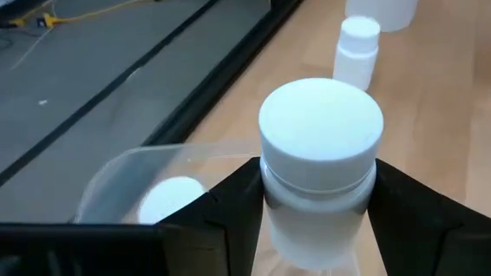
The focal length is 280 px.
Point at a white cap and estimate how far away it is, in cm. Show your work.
Position in the image: (321, 118)
Opposite edges: (261, 135), (380, 135)
Apparent size = 380 - 261 = 119 px
Actual size ≈ 3.1 cm
Distance from the camera = focal length × actual size / apparent size = 280 × 3.1 / 119 = 7.3 cm
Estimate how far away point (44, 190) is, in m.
1.145
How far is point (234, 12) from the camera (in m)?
2.011
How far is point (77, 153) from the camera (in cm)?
126.1
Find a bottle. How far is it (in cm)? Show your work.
Position in the image: (359, 36)
Opposite edges: (337, 48), (377, 56)
Apparent size = √((377 - 337)² + (56 - 48)²) = 41 px
Actual size ≈ 3.8 cm
Distance from the camera = focal length × actual size / apparent size = 280 × 3.8 / 41 = 26.0 cm
